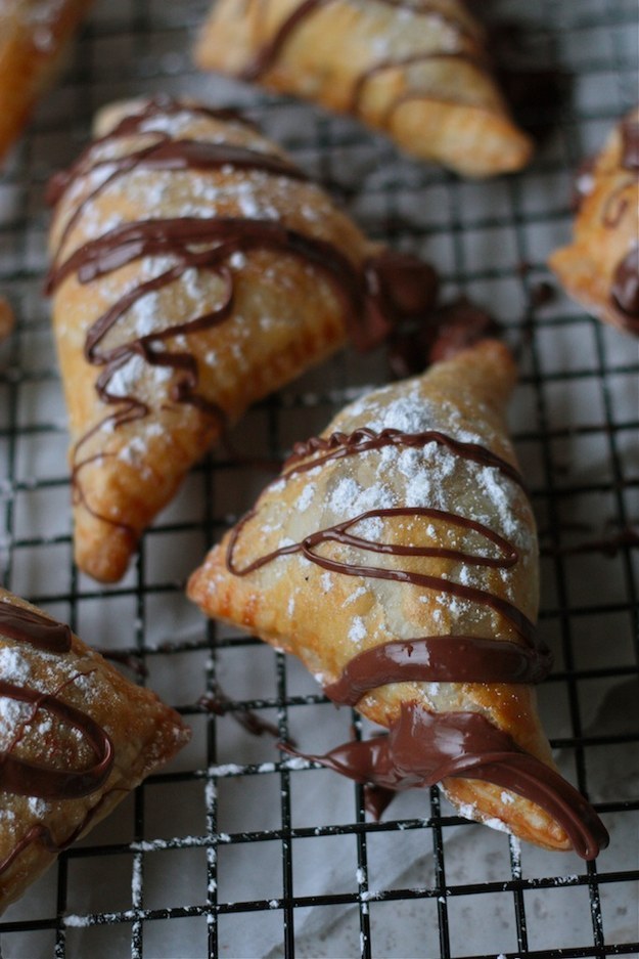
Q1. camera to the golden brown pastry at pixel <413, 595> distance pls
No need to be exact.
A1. 30 centimetres

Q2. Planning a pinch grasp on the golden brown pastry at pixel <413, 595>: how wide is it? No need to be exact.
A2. 8 centimetres

